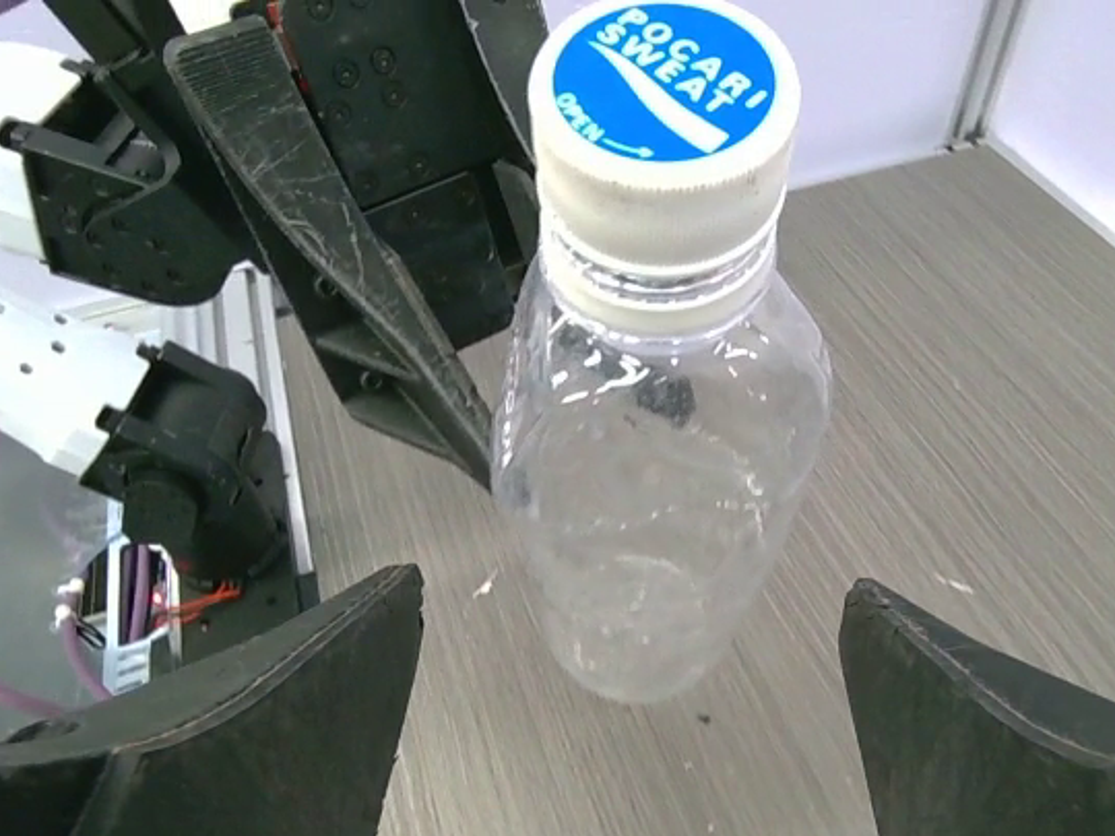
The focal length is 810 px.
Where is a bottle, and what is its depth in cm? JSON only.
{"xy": [663, 413], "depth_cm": 12.0}
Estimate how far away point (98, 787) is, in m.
0.062
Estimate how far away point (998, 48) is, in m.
0.789
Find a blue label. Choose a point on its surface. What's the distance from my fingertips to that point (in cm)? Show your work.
Where the fingertips would meet: pixel (625, 592), depth ≈ 14.9 cm
Blue label: pixel (659, 81), depth ≈ 8.7 cm
Forward = object depth - fingertip depth = 8.7 - 14.9 = -6.2 cm
Right of the fingertips ≈ 0.5 cm
Down from the fingertips ≈ -6.3 cm
Distance = sqrt(forward^2 + right^2 + down^2) = sqrt((-6.2)^2 + 0.5^2 + (-6.3)^2) = 8.9 cm
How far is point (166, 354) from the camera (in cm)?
41.9
